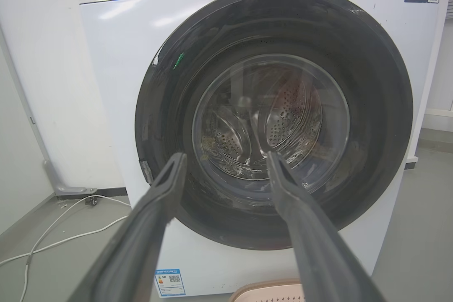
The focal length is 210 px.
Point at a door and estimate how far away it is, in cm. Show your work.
Pixel: (165, 109)
Endpoints: (135, 125), (411, 125)
Span in the image = 411 - 135 = 276 px
Real span ≈ 48.0 cm
Depth = focal length * real span / span in the image = 210 * 48.0 / 276 = 36.5 cm
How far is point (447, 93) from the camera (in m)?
1.221
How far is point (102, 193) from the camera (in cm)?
110.0
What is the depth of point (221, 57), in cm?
33.4
